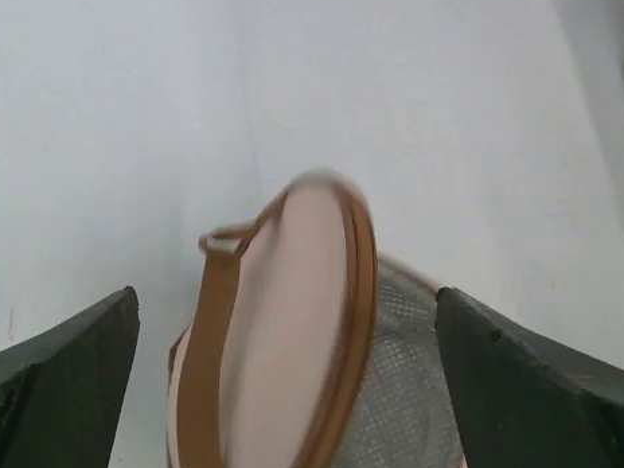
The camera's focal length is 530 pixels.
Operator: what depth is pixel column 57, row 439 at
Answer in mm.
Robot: 97
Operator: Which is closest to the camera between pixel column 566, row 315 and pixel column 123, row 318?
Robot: pixel column 123, row 318
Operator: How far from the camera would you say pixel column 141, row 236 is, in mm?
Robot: 410
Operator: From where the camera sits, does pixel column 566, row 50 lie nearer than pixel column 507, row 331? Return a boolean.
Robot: false
